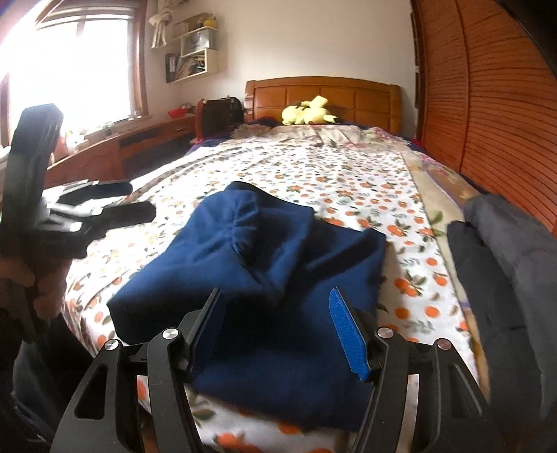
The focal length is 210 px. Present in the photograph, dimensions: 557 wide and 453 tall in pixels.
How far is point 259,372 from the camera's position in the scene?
148mm

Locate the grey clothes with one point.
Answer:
[504,251]

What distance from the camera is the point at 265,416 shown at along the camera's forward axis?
0.131 metres

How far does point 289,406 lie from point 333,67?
2.230 metres

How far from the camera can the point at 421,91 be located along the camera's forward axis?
3.423ft

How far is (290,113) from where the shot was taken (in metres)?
1.593

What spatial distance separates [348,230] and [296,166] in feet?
1.540

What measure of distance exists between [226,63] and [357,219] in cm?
231.5

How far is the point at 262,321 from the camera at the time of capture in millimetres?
186

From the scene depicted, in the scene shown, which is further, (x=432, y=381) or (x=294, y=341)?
(x=294, y=341)

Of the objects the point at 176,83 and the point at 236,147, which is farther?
the point at 176,83

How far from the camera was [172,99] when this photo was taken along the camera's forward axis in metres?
1.846

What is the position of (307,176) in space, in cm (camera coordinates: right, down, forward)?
(9.3, -19.8, 67.2)

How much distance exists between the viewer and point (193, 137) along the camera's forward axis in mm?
1814

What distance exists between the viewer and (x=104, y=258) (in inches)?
13.32

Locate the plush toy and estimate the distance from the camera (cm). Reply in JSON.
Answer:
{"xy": [308, 111], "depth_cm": 155.4}

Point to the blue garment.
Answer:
[251,264]

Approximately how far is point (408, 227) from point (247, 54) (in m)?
2.277

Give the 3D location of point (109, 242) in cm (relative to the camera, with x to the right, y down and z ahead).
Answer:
(-40.6, 1.1, 39.4)

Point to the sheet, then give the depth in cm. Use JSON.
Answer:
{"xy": [348, 181], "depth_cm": 62.3}

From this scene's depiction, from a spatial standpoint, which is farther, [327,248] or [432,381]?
[327,248]
